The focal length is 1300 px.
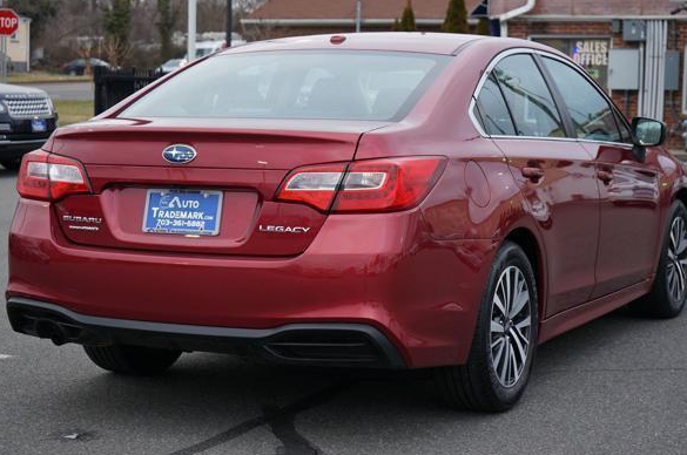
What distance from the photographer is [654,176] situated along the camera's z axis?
7.29 metres

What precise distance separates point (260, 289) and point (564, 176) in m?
1.91

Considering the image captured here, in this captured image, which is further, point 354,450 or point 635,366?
point 635,366

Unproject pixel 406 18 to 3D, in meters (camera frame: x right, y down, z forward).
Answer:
(1.86, -6.15, 38.23)

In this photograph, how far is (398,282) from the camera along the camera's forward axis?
4697mm

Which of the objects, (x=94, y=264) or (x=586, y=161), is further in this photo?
(x=586, y=161)

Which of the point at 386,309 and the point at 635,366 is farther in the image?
the point at 635,366

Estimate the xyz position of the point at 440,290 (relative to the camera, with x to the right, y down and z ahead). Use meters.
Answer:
(0.37, 0.24, 4.90)

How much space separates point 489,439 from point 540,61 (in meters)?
2.15

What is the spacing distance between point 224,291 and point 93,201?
0.70m

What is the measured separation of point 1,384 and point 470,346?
219cm

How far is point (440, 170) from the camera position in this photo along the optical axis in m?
4.91

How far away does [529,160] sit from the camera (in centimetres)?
569

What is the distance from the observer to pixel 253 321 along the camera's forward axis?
4735 millimetres

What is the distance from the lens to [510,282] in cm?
543

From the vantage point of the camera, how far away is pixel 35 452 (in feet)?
15.7

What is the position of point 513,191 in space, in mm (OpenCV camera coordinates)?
(706, -149, 5407)

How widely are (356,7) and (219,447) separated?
1517 inches

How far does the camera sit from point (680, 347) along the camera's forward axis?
695 centimetres

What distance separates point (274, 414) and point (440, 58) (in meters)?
1.68

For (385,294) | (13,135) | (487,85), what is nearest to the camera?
(385,294)

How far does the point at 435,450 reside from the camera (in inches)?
191

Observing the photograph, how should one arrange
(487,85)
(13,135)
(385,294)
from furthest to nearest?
1. (13,135)
2. (487,85)
3. (385,294)
